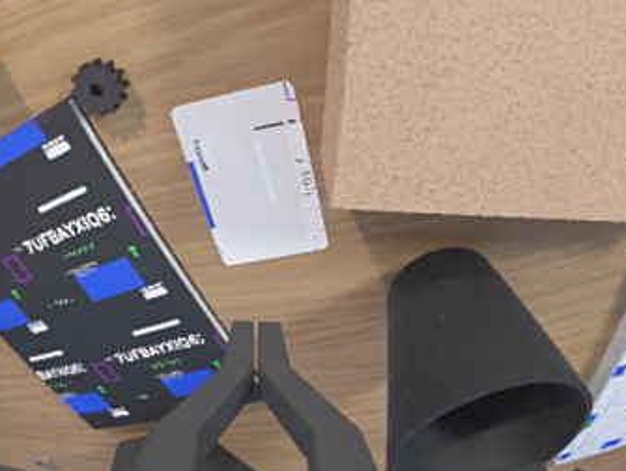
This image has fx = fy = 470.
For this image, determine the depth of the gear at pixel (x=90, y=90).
17.7 cm
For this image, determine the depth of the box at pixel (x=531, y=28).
13.1 cm
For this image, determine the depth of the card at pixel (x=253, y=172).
21.0 cm
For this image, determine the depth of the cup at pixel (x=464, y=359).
16.8 cm
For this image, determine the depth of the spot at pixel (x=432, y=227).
23.2 cm
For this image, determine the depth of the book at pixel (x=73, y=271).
22.8 cm
